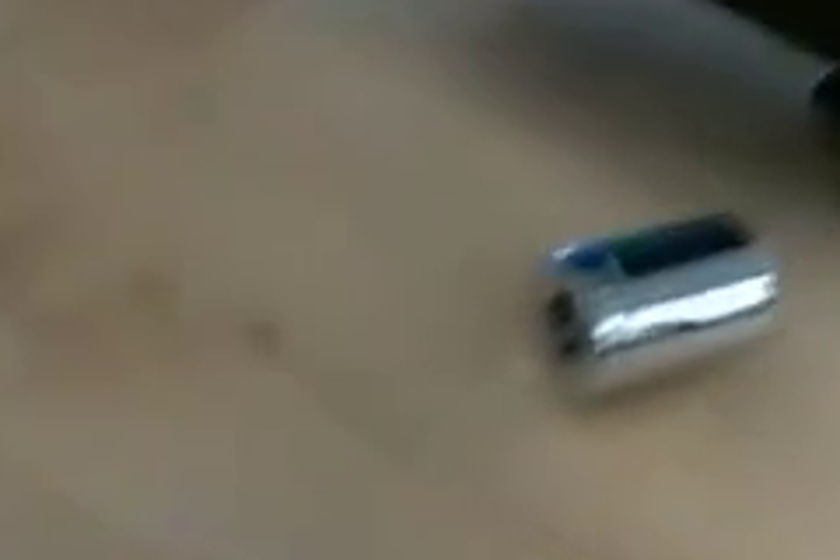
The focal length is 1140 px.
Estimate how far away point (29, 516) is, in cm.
12.0
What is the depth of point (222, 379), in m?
0.129
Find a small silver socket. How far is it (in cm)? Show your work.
Location: (659, 292)
Endpoints: (548, 331), (770, 257)
Apparent span = sqrt((770 - 548)**2 + (331 - 257)**2) = 234 px
Real span ~ 2.6 cm
Depth = focal length * real span / apparent span = 1140 * 2.6 / 234 = 12.7 cm
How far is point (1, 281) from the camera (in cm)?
13.7
